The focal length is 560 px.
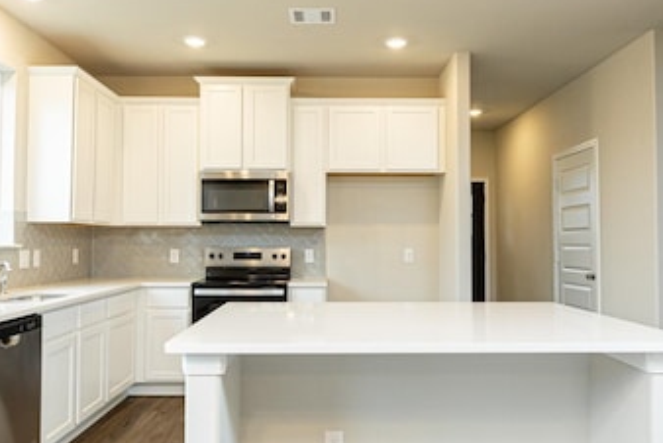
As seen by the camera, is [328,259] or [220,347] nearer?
[220,347]

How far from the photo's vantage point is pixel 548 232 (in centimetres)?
601

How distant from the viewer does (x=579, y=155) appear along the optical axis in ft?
17.3

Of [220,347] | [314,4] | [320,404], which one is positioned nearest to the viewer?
[220,347]

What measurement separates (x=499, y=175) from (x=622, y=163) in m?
3.25

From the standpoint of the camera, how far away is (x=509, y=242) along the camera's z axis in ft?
23.8

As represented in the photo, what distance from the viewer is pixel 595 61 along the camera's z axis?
4.81m

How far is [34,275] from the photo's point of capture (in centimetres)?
401

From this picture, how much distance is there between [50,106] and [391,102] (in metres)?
2.63

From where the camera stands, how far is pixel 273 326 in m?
2.14

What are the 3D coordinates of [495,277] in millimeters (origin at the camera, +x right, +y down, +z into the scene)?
(2218, 763, 7633)

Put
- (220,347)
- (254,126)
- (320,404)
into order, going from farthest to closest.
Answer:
1. (254,126)
2. (320,404)
3. (220,347)

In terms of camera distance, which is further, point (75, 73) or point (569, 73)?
point (569, 73)

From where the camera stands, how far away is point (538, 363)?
2324 millimetres

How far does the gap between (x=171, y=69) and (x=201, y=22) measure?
1.21 metres

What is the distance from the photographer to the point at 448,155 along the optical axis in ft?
15.4

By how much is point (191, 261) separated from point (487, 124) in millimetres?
4497

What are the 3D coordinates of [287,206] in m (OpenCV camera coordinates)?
(-0.36, -0.12, 4.62)

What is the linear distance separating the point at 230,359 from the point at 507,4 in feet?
9.26

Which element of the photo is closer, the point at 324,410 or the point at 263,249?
the point at 324,410

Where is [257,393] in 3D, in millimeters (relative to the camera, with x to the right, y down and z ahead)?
(-303, 708, 2303)

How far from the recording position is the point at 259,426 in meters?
2.31

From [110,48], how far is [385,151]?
2.34 metres
